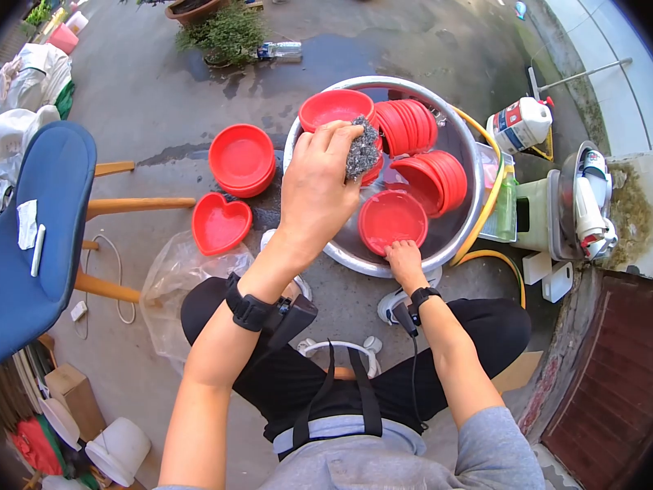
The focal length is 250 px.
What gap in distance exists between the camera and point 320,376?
1.458ft

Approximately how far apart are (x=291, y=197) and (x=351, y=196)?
60 millimetres

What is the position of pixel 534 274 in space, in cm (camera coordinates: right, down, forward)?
(80.2, 10.7, 71.5)

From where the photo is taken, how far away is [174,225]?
2.367ft

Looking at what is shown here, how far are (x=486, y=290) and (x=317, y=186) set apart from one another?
83.9 cm

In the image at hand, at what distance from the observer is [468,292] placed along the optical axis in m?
0.772

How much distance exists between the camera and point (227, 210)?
26.99 inches

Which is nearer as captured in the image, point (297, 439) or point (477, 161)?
point (297, 439)

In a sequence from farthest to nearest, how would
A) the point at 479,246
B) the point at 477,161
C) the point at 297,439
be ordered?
the point at 479,246
the point at 477,161
the point at 297,439

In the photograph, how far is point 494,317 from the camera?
0.331m

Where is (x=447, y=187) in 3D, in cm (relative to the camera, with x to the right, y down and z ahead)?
(30.4, -14.7, 56.8)

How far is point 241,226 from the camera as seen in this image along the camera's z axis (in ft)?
2.267

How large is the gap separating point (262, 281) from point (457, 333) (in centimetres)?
29.4

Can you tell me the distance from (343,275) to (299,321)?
0.497m

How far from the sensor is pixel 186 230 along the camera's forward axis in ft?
2.360

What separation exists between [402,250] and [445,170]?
9.66 inches

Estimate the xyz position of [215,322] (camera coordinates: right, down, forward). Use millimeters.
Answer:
(-120, 83, 244)

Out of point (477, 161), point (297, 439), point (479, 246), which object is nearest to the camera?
point (297, 439)

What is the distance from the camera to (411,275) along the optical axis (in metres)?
0.501

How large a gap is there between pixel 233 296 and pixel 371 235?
1.447ft

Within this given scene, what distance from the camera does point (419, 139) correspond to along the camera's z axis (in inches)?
23.04

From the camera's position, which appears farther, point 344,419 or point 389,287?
point 389,287

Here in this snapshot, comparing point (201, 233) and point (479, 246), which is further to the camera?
point (479, 246)
